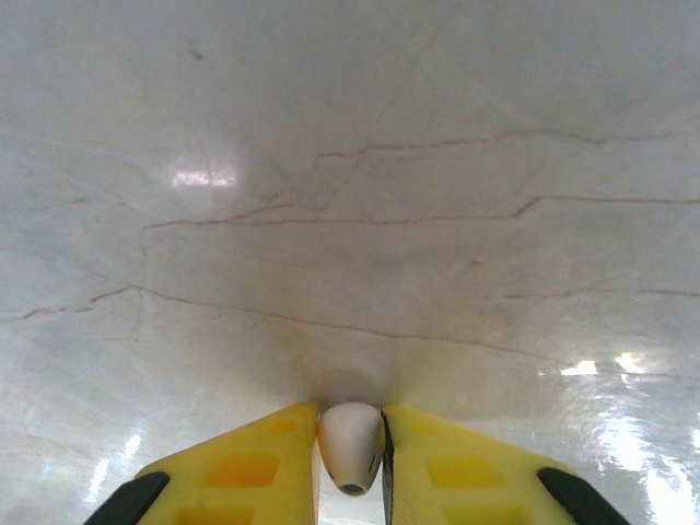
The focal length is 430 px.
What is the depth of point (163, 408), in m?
0.102
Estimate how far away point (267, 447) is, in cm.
7.1
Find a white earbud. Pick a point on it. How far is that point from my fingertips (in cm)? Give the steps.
Where the fingertips would meet: pixel (351, 426), depth ~ 9.3 cm
White earbud: pixel (351, 427), depth ~ 8.4 cm
Ahead = object depth - fingertip depth = 8.4 - 9.3 = -0.9 cm
Right of the fingertips ~ 0.0 cm
Down from the fingertips ~ -0.3 cm
Straight-line distance = sqrt(ahead**2 + right**2 + down**2) = sqrt((-0.9)**2 + 0.0**2 + (-0.3)**2) = 0.9 cm
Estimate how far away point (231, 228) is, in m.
0.058
